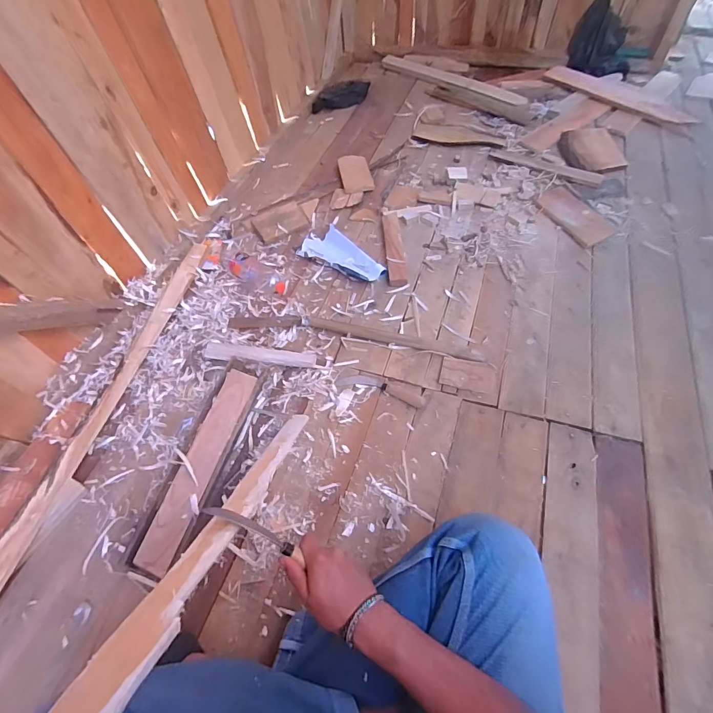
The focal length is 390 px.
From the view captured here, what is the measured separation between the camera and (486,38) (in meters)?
1.721

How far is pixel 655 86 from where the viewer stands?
4.972 ft

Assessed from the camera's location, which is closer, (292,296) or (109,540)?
(109,540)

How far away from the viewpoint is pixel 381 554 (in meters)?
0.690

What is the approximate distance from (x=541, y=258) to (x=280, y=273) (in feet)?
2.341

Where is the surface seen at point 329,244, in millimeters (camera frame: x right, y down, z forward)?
(-78, -324, 1140)

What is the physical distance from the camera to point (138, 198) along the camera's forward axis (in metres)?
1.010

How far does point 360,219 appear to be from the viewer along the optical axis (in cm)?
121.6

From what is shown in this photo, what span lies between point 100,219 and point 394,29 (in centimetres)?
172.3

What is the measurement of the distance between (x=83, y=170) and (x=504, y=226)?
1072 mm

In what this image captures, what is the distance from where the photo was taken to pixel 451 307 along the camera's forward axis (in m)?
1.004

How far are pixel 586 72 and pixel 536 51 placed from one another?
0.261 m

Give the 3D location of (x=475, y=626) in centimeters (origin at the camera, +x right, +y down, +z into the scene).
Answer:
(13.6, 31.0, 45.2)

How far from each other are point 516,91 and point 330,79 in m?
0.814

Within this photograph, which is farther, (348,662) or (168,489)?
(168,489)

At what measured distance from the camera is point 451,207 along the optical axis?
1.220m

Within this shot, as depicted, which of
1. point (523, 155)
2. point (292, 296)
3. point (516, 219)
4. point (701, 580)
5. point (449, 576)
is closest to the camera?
point (449, 576)

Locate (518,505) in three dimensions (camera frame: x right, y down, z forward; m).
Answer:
(0.296, 0.273, 0.722)

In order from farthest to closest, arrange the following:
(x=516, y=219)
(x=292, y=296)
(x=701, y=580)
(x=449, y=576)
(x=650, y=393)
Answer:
(x=516, y=219) → (x=292, y=296) → (x=650, y=393) → (x=701, y=580) → (x=449, y=576)

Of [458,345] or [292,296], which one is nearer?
[458,345]

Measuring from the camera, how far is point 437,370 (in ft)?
2.940

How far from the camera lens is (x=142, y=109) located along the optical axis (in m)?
0.971

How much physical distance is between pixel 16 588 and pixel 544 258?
4.401 ft
